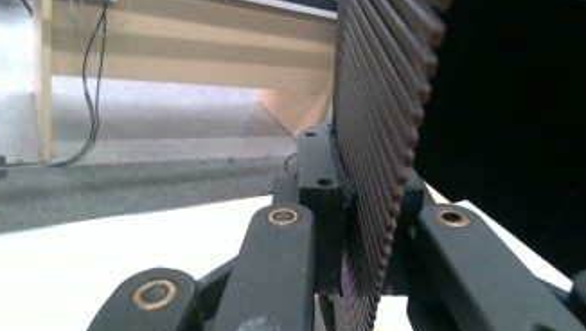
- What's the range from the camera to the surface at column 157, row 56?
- 140.2 cm
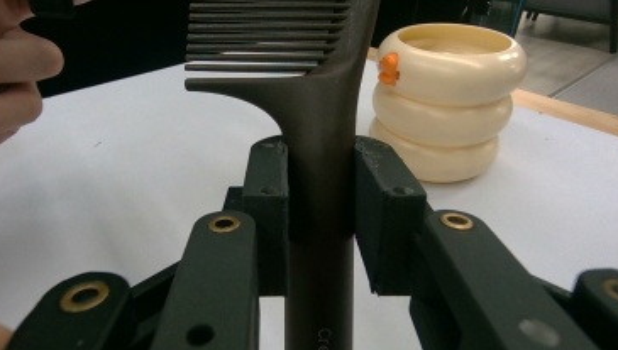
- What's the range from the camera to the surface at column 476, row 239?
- 6.9 cm
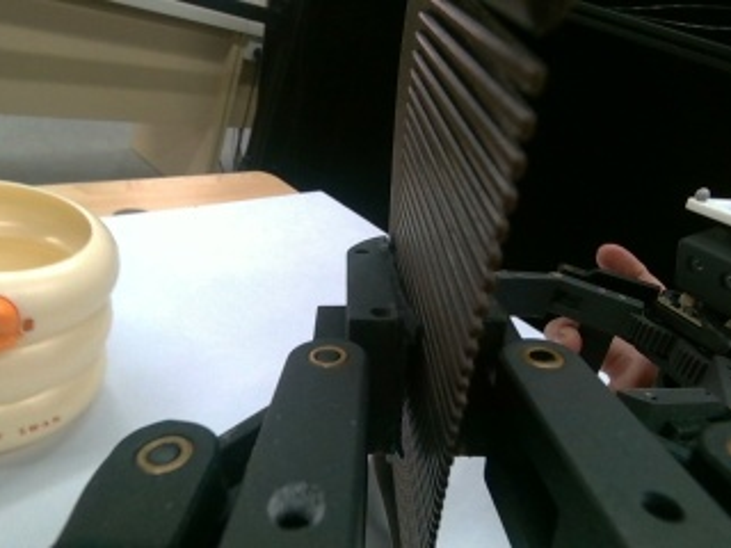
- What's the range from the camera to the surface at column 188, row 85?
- 170.8 cm
